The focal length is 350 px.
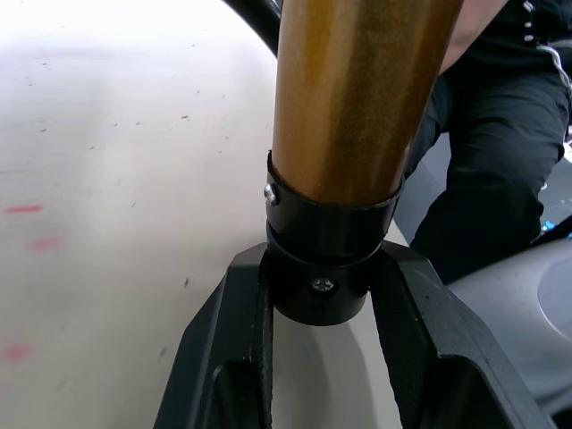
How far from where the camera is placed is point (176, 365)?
0.199ft

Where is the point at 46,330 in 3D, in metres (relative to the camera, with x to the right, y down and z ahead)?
(-0.061, 0.029, 0.088)

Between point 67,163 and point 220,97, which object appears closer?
point 67,163

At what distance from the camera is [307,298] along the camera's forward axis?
0.277 feet

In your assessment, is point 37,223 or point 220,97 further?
point 220,97

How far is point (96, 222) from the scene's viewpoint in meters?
0.114

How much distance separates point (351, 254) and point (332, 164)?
22 mm

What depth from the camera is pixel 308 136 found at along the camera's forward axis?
62 mm

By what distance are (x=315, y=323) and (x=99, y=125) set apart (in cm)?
12.1

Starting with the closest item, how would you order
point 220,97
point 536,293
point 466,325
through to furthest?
point 466,325 → point 220,97 → point 536,293

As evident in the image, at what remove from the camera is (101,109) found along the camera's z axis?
0.505 ft

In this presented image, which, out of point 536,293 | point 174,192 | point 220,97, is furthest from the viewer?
point 536,293

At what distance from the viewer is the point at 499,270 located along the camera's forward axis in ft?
0.764

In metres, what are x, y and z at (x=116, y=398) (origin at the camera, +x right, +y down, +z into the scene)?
(-0.039, 0.042, 0.080)

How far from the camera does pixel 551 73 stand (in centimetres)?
65.9

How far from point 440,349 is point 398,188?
31mm

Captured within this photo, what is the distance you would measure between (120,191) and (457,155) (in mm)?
618

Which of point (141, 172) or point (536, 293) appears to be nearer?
point (141, 172)

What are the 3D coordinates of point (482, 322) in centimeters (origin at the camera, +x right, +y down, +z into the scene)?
(3.6, 1.9, 6.4)

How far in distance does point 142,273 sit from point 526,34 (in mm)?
829

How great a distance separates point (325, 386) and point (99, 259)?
0.074 meters

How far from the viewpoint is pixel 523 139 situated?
0.574 metres

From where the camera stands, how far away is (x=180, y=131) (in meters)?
0.150
